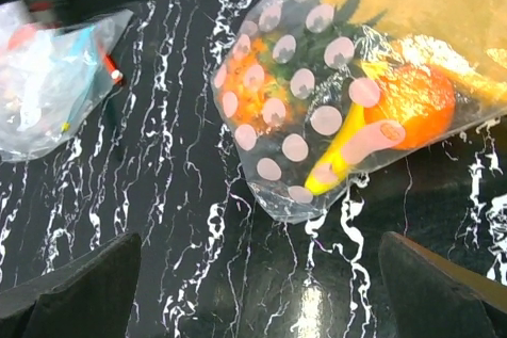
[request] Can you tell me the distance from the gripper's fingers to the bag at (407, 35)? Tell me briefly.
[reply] About 252 millimetres from the bag at (407, 35).
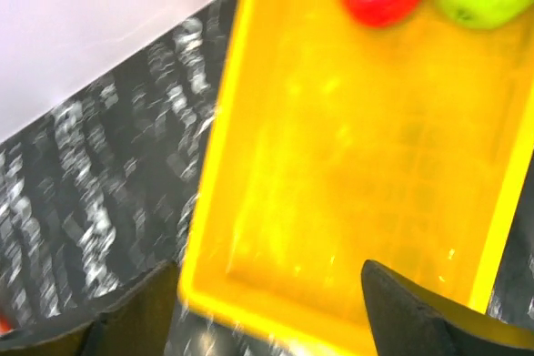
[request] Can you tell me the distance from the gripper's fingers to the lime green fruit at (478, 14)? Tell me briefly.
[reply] About 259 millimetres from the lime green fruit at (478, 14).
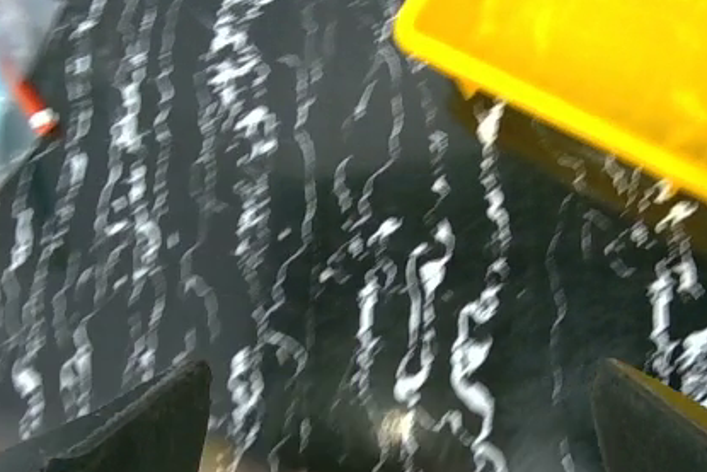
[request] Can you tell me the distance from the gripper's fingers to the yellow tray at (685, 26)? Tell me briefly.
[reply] About 372 millimetres from the yellow tray.
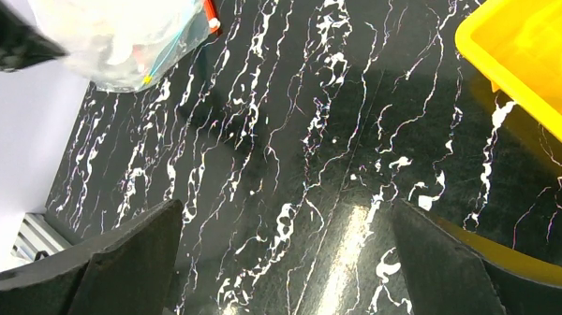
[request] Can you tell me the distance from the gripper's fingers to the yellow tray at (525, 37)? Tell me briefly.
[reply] About 317 millimetres from the yellow tray.
